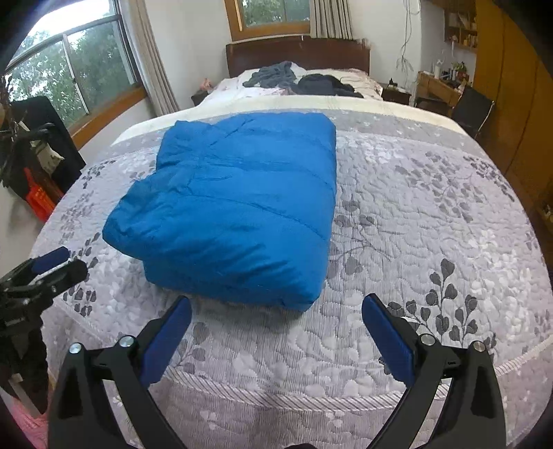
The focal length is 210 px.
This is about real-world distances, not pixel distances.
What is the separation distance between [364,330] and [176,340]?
18.1 centimetres

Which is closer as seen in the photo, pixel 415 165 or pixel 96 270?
pixel 96 270

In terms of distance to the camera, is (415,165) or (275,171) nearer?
(275,171)

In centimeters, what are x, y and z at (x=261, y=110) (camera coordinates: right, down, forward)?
(-4.5, -36.7, 55.1)

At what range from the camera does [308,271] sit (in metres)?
0.165

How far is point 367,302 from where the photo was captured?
10.3 cm

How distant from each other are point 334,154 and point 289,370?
26.0 centimetres

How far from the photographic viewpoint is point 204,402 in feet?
0.531

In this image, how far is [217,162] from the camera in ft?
0.700

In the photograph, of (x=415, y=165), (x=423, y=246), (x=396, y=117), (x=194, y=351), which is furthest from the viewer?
(x=396, y=117)

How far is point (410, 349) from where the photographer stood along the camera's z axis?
6.1 centimetres

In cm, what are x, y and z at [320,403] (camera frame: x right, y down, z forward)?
(4.2, 16.3, 15.3)

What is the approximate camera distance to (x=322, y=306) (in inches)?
8.42

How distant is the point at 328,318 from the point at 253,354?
0.284ft

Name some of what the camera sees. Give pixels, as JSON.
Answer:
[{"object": "red crate", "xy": [40, 202]}, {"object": "window", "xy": [69, 66]}]

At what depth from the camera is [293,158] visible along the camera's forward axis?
21.9 centimetres

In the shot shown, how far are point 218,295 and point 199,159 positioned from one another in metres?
0.151

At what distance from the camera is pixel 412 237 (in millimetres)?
246
